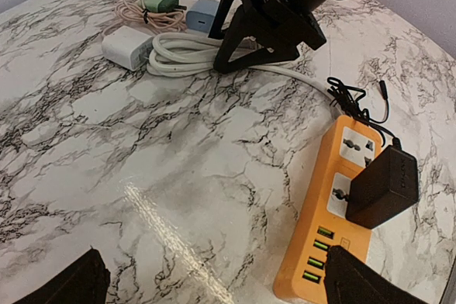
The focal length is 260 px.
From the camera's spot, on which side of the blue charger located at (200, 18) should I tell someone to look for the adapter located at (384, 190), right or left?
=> right
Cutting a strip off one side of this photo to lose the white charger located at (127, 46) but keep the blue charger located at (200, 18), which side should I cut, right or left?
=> left
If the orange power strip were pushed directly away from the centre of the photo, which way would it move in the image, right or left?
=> right
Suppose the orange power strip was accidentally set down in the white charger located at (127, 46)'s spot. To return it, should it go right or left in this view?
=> right
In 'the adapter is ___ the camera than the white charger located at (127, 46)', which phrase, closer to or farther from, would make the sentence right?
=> closer to
